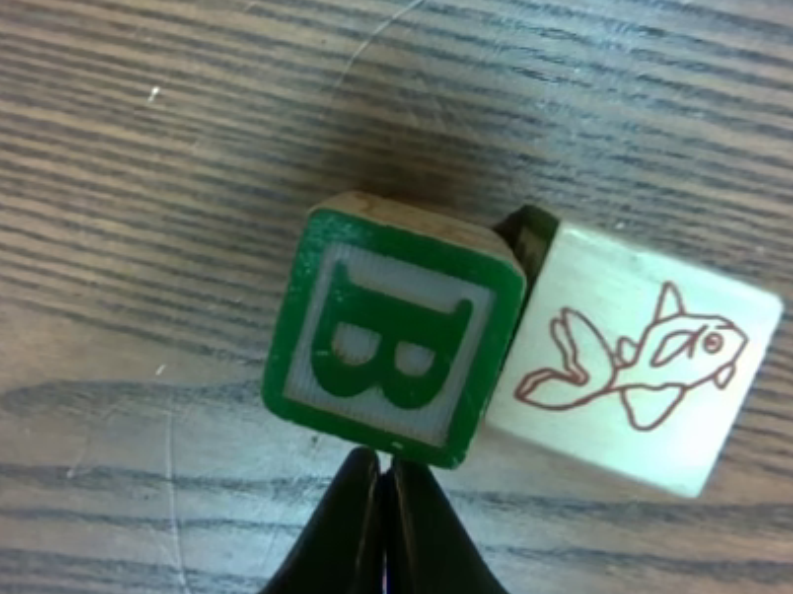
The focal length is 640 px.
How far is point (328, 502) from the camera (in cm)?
7.5
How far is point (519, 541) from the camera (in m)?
0.119
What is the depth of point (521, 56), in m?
0.106
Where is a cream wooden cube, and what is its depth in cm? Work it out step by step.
Pixel: (644, 338)
Endpoints: (521, 321), (743, 400)
Apparent span = sqrt((743 - 521)**2 + (400 - 321)**2) = 236 px
Actual span ~ 3.0 cm
Distance = focal length * actual span / apparent span = 640 * 3.0 / 236 = 8.1 cm
